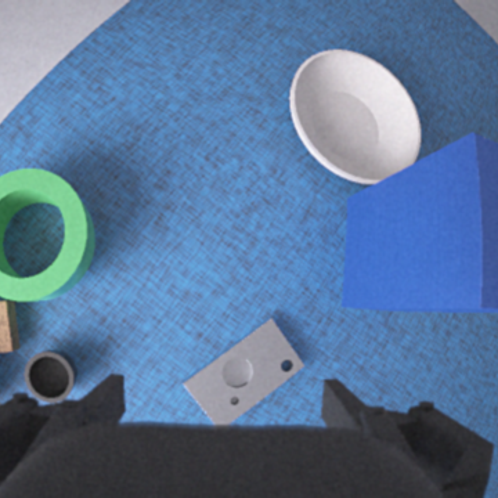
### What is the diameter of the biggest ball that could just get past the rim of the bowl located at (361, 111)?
15.3 centimetres

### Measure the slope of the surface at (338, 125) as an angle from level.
0°

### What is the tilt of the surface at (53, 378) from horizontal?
0°

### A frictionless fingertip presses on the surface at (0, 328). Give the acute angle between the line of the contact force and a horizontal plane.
90°

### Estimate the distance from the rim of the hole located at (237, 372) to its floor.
0.7 centimetres

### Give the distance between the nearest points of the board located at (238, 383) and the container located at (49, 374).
9.7 centimetres

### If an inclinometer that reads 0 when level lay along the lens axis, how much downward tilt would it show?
74°

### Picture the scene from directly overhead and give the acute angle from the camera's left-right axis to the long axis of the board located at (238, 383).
36°

